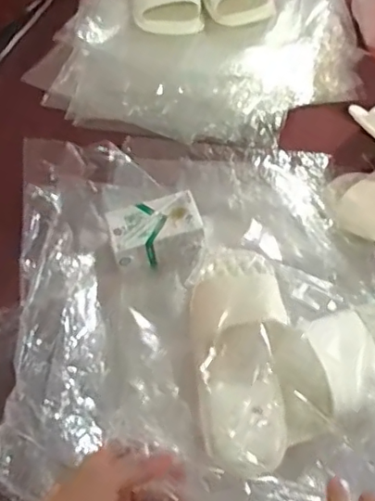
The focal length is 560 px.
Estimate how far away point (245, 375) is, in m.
0.533
